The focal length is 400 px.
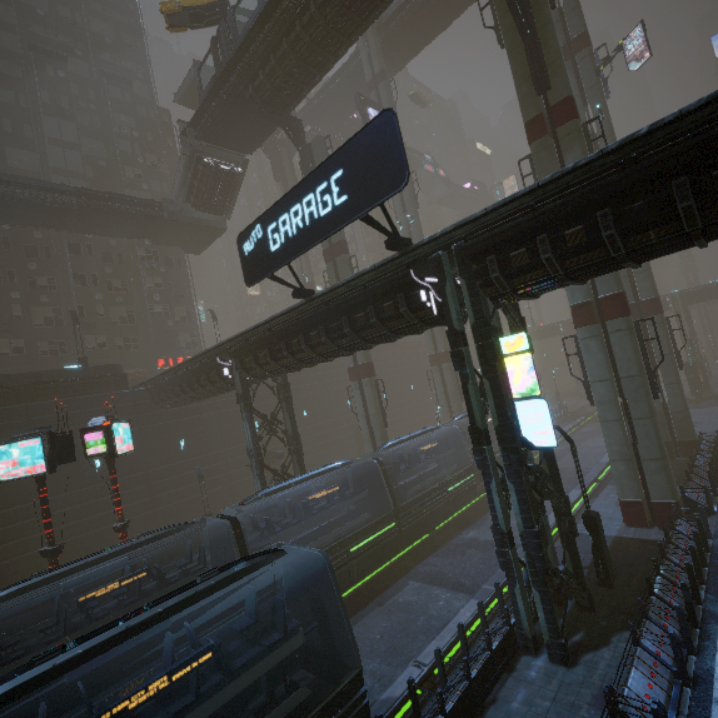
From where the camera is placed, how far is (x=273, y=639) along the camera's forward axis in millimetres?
8521

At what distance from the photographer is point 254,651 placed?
9088 millimetres

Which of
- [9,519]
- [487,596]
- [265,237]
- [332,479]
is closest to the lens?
[265,237]

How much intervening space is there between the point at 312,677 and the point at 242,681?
3.62 metres

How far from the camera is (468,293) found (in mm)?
11650

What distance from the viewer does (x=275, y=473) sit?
21303 mm

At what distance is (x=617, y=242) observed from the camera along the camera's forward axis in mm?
8794

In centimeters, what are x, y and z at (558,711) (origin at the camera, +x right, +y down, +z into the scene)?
(477, 841, 948)

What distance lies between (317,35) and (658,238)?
22.3m

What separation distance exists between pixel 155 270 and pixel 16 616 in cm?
3077

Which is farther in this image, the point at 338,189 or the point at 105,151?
the point at 105,151

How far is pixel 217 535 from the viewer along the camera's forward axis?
1557cm

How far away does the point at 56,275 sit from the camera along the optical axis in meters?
37.2

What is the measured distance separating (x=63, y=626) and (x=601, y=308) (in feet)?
73.1

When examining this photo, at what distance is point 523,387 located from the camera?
10.9 meters

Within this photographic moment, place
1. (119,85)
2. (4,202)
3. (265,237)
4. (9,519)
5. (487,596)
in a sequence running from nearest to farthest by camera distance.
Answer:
(265,237)
(487,596)
(9,519)
(4,202)
(119,85)

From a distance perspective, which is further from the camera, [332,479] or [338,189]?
[332,479]

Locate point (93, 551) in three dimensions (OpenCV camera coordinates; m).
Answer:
(-17.23, 12.47, 25.95)

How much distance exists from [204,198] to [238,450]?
2112 cm

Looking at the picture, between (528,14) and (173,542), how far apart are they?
123 ft

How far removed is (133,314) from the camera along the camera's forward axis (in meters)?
41.2

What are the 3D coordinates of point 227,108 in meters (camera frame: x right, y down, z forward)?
(-9.05, -17.20, 27.63)

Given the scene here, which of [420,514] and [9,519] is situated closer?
[420,514]
